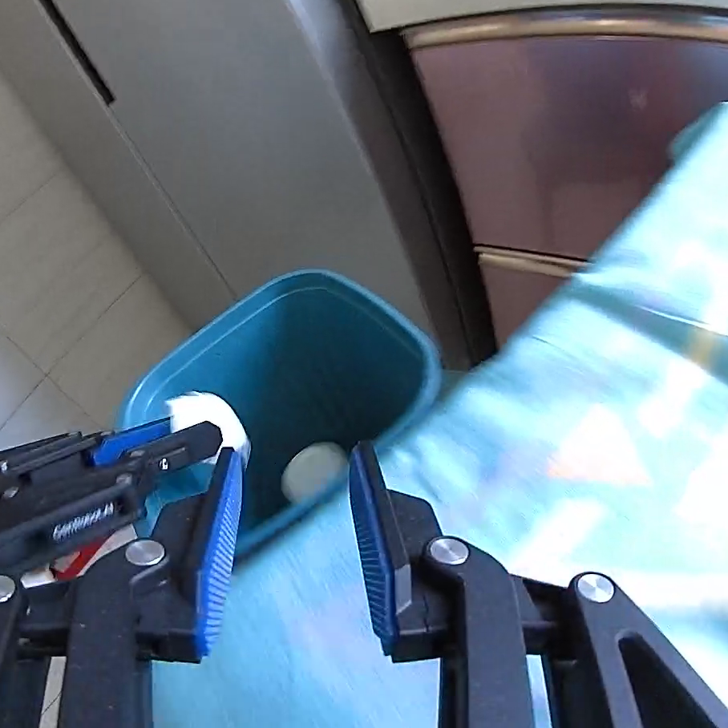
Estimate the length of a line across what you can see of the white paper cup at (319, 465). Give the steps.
True span ≈ 6.1 cm
Edge pixels: (285, 497), (340, 447)
Span in pixels = √((340 − 285)² + (497 − 447)²) = 74 px
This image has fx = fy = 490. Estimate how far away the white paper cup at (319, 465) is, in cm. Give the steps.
Depth = focal length × true span ÷ span in pixels = 490 × 6.1 ÷ 74 = 40.4 cm
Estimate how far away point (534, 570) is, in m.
0.12
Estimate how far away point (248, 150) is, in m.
0.67
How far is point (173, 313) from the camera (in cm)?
150.5
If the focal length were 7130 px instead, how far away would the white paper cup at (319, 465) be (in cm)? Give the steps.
Depth = focal length × true span ÷ span in pixels = 7130 × 6.1 ÷ 74 = 587.7 cm
